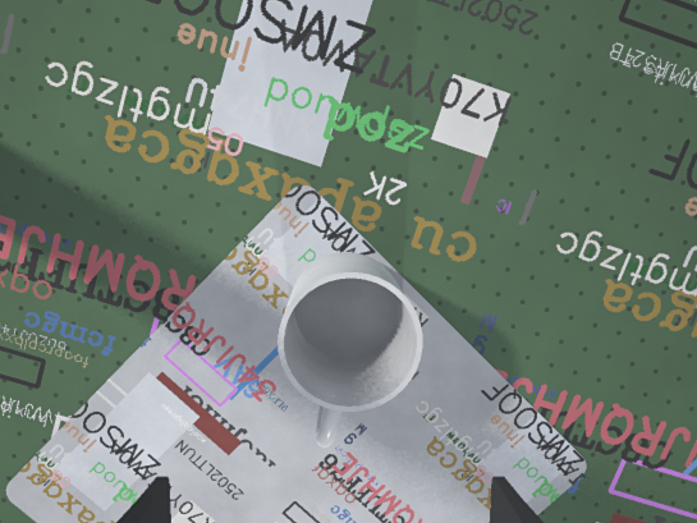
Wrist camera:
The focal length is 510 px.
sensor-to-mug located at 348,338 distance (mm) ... 342
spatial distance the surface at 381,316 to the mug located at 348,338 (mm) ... 27
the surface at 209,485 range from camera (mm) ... 358
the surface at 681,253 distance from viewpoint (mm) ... 346
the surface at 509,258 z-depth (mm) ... 342
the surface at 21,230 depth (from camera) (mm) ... 329
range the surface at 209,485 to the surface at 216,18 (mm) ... 310
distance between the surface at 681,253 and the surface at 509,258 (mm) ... 114
